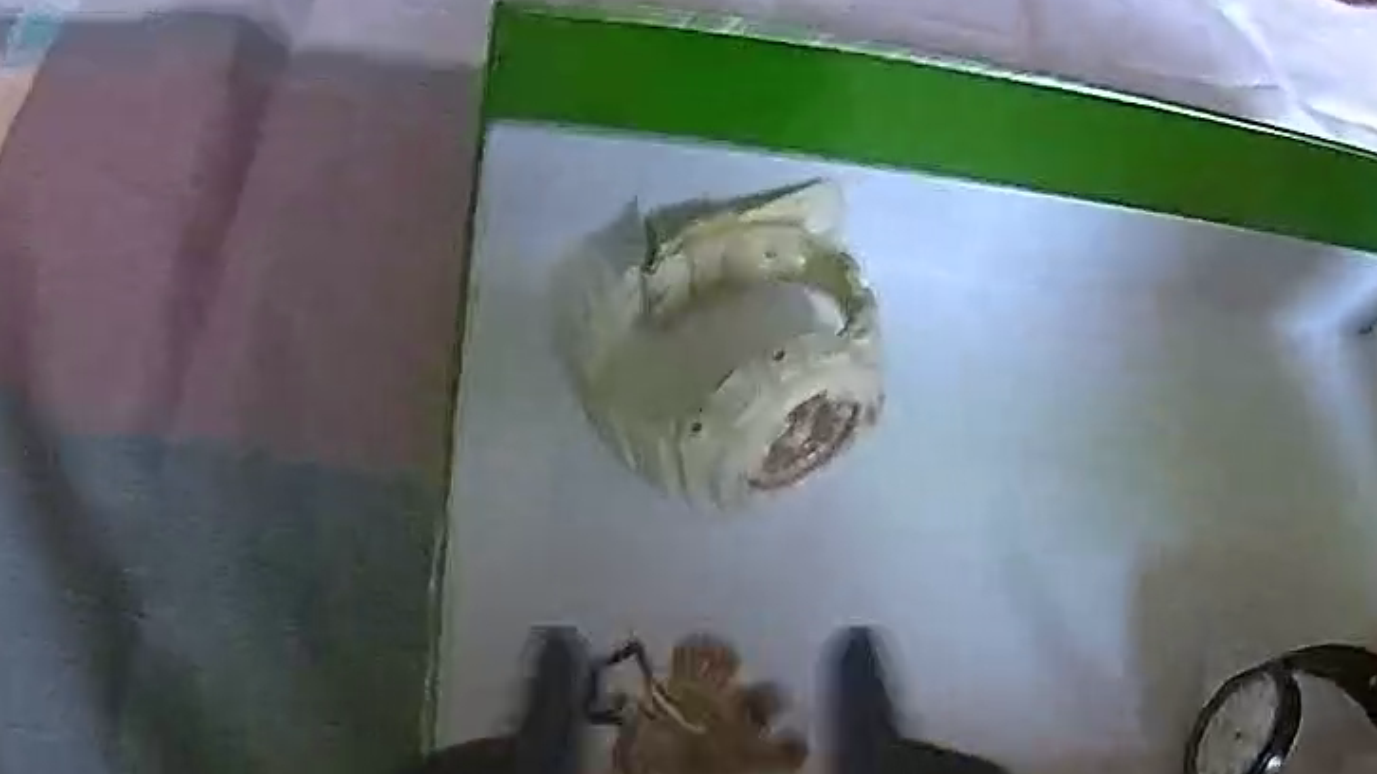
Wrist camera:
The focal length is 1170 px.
1. Put a dot at the midpoint of the black watch near (1241, 738) and the white watch near (714, 422): is the white watch near (714, 422) to the dot's left or right?
Left.
2. Reading the picture upward from its lower edge, which comes last, the black watch near (1241, 738) or the white watch near (714, 422)?
The white watch.
3. If the white watch near (714, 422) and the black watch near (1241, 738) swapped places, on which side of the white watch near (714, 422) would the black watch near (1241, 738) then be in the image, right or left?
Left.
